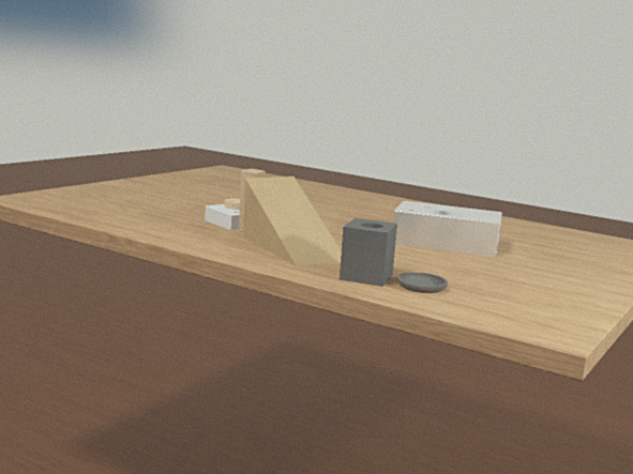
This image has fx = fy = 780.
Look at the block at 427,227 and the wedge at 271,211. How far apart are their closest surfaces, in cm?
13 centimeters.
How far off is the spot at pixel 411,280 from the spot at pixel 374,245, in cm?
8 centimeters.
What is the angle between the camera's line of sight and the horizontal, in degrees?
14°.
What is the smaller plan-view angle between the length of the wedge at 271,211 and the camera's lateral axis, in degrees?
59°.
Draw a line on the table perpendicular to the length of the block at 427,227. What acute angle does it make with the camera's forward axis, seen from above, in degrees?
15°.
